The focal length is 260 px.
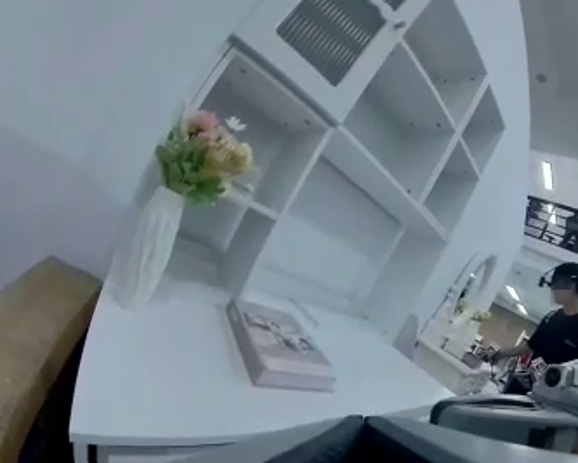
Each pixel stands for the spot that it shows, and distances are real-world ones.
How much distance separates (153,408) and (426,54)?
1.370 meters

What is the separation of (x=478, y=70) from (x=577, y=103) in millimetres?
4731

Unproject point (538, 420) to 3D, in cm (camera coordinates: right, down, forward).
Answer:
(15.5, 11.7, 8.7)

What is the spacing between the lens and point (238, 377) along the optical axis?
392 mm

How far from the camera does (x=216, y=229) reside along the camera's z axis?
33.36 inches

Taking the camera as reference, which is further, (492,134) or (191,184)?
(492,134)

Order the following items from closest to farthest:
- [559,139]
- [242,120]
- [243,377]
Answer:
[243,377] < [242,120] < [559,139]

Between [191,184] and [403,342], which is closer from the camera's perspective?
[191,184]

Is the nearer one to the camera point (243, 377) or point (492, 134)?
point (243, 377)

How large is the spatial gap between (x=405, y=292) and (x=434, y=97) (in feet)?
2.566

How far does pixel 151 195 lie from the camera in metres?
0.466

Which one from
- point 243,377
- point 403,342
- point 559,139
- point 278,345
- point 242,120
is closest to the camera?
point 243,377

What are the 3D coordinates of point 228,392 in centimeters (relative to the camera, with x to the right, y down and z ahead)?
(-10.1, 22.9, 34.5)

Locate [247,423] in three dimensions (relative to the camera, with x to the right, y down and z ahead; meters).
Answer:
(-0.069, 0.247, 0.295)

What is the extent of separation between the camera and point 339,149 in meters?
0.780

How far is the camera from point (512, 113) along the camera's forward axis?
1.397 m

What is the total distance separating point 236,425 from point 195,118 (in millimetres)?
444

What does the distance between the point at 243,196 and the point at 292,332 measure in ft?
1.051

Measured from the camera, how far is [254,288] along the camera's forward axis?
3.091ft

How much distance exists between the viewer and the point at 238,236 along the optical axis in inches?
31.45

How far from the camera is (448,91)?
3.080ft

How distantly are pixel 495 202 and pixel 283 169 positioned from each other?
170.7cm

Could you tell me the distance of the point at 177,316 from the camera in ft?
1.632
